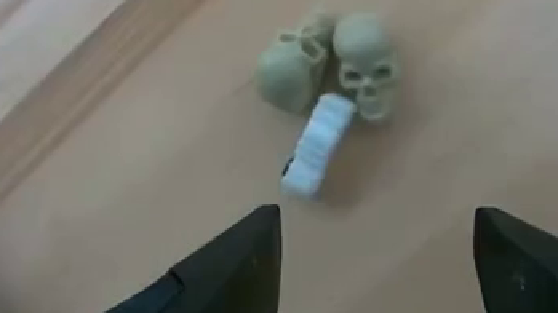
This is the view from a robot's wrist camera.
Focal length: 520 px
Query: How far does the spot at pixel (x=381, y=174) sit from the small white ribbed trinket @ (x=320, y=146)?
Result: The vector from the small white ribbed trinket @ (x=320, y=146) to the spot at pixel (x=381, y=174) has a length of 24 millimeters.
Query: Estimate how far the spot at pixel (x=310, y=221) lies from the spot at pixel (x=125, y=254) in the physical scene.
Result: The Euclidean distance from the spot at pixel (x=125, y=254) to the spot at pixel (x=310, y=221) measures 71 millimeters.
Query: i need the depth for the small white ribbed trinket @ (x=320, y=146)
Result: From the look of it, the small white ribbed trinket @ (x=320, y=146) is 162 millimeters from the camera.
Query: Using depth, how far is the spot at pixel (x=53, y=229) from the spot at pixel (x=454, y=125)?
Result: The distance of the spot at pixel (x=53, y=229) from the spot at pixel (x=454, y=125) is about 151 millimeters.
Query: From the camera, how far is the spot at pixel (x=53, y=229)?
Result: In this image, the depth of the spot at pixel (x=53, y=229) is roughly 204 millimeters.
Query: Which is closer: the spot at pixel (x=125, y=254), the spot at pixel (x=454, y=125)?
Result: In this photo, of the spot at pixel (x=125, y=254) and the spot at pixel (x=454, y=125), the one closer to the camera is the spot at pixel (x=454, y=125).
